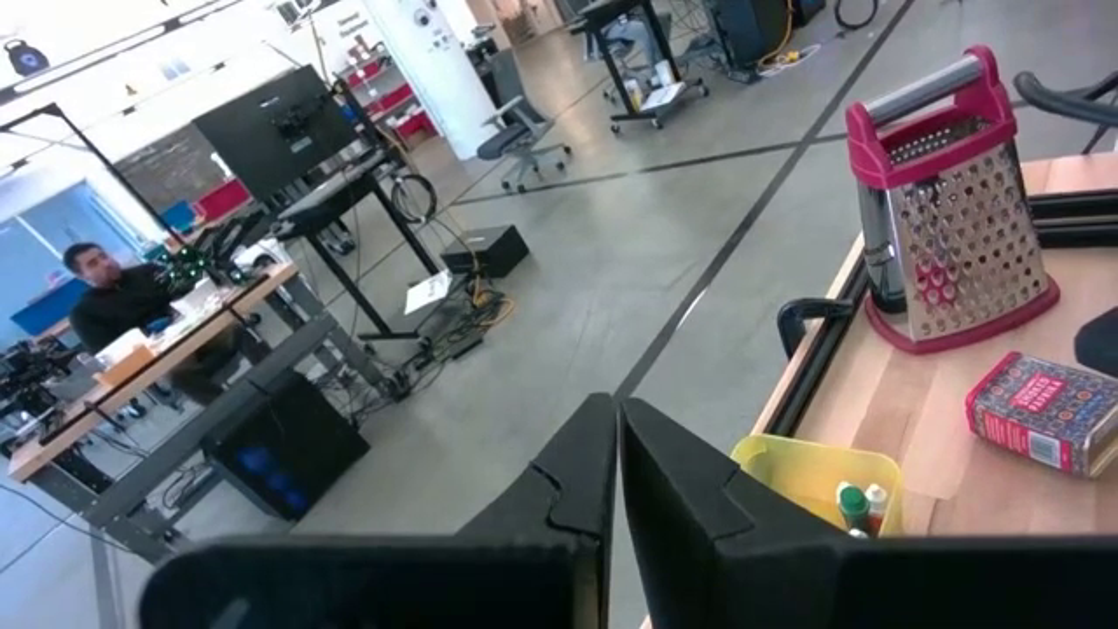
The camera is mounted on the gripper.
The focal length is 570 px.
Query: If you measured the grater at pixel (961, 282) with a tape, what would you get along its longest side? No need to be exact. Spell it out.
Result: twenty-four centimetres
